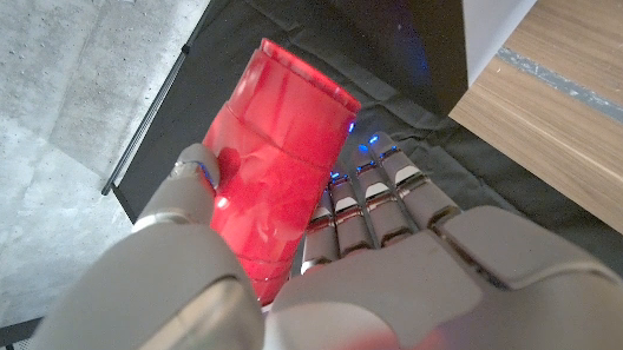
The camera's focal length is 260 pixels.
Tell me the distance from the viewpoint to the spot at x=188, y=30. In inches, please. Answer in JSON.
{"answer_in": 34.3}
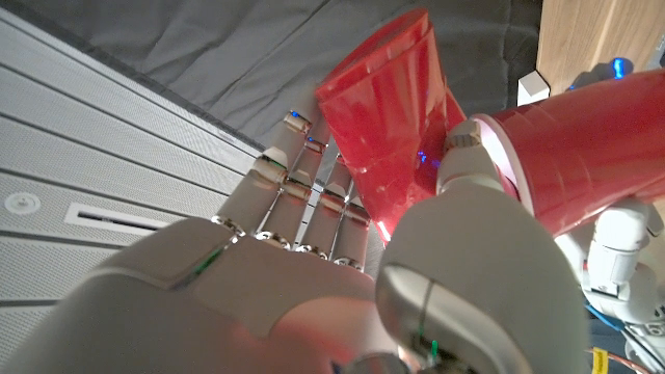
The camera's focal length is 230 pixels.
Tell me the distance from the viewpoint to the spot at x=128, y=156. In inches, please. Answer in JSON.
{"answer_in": 37.4}
